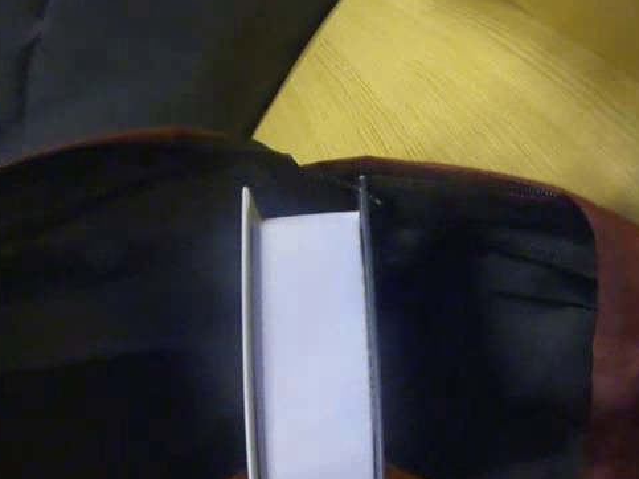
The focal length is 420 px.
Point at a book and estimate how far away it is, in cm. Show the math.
Position in the image: (310, 401)
Edges: (247, 436), (382, 431)
Size in pixels = sqrt((382 - 247)**2 + (436 - 431)**2) = 135 px
True size ~ 3.7 cm
Depth = focal length * true size / size in pixels = 420 * 3.7 / 135 = 11.5 cm
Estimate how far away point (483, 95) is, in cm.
24.8
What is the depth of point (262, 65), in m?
0.452
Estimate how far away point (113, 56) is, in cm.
35.5
